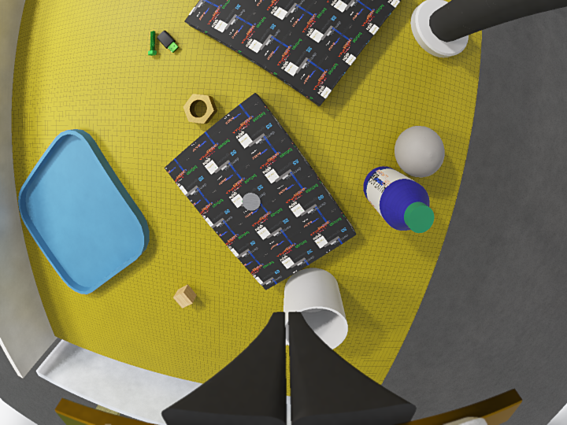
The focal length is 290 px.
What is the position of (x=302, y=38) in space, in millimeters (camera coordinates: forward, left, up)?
(319, -24, 219)

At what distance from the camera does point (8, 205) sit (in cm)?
40.6

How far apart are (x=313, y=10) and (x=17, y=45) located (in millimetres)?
570

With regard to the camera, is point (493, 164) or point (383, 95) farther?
point (493, 164)

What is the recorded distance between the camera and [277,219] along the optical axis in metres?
0.395

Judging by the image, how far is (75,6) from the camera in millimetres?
313

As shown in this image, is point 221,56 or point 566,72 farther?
point 566,72

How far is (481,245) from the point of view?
1.238m

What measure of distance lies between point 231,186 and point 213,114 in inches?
4.02

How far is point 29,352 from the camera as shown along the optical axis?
17.65 inches

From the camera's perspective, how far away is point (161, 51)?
1.140 feet

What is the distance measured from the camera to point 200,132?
387mm

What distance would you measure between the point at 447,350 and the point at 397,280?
153.2cm

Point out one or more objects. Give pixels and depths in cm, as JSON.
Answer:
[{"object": "coin", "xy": [251, 201], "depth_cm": 38.6}, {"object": "ball", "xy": [419, 151], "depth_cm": 32.0}, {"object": "block", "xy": [185, 296], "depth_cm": 44.8}, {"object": "USB stick", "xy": [168, 41], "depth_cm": 33.4}, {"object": "bottle", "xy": [398, 200], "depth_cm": 29.4}, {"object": "book", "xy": [279, 184], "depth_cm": 37.9}]

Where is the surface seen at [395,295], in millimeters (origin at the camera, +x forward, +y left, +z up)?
(464, -196, -145)

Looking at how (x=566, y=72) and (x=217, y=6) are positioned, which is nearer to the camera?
(x=217, y=6)

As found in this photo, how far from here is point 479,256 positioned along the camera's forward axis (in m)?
1.257

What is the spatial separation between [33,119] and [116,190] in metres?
0.252
